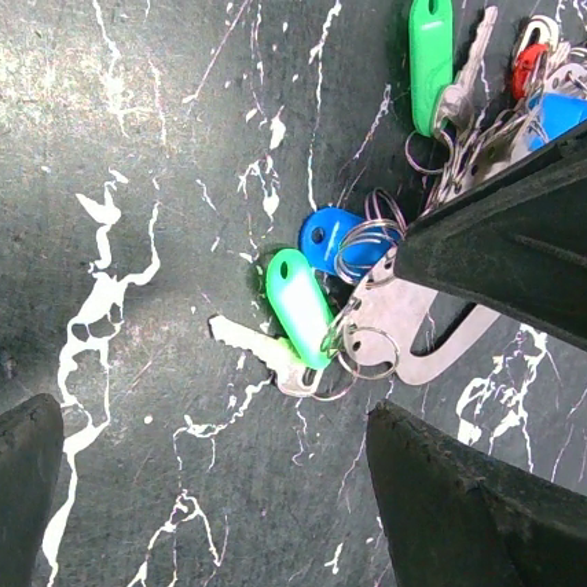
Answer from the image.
Q: Relative to the hand, does the green tag seen at (294, 294) fall on the left or right? Use a full sentence.
A: From the hand's current position, the green tag seen at (294, 294) is to the right.
Q: How far is the blue tag seen at (327, 226) displaced sideways from the gripper fingers? Use a full sentence.
A: The sideways correction needed to align the end effector with the blue tag seen at (327, 226) is 39 millimetres to the right.
Q: Quick check: fingertips to the blue tag seen at (327, 226), along the approach axis, how far? Use a full sentence.
A: In the pointing direction, the distance still to close between the jaws and the blue tag seen at (327, 226) is 79 millimetres.
